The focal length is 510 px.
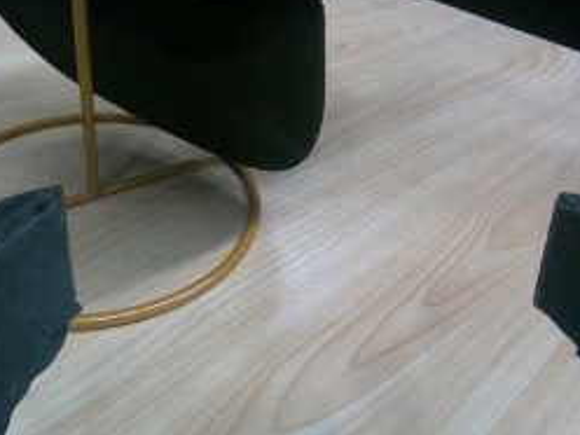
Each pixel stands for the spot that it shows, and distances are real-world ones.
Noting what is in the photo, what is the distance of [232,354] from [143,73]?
11.8 cm

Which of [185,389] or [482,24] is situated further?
[482,24]

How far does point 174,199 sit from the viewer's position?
24.7 centimetres

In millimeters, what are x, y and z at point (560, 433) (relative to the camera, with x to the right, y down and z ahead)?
(91, 73, 181)

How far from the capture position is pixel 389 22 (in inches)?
20.70

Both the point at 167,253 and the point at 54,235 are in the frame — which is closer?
the point at 54,235

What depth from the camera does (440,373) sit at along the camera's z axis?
0.631ft

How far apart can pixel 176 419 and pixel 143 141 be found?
17.0 centimetres

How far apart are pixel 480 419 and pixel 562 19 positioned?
2.363ft

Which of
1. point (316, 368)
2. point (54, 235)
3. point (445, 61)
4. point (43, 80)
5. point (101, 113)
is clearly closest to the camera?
point (54, 235)

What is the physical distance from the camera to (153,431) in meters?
0.158

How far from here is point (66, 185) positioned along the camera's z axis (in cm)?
24.4

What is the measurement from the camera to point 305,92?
7.18 inches

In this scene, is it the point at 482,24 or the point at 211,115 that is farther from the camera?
the point at 482,24

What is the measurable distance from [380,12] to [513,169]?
0.984 feet

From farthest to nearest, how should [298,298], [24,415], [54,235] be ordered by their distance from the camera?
[298,298]
[24,415]
[54,235]

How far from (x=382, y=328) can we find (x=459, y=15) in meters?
0.489

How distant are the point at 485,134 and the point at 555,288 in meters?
0.283

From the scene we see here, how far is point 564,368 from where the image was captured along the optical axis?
20.4cm

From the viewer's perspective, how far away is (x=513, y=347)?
208mm

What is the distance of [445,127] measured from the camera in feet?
1.153

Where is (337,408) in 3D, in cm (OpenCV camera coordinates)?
(1.6, 6.4, 17.5)

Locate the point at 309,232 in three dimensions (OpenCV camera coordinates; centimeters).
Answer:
(0.9, 0.7, 24.4)
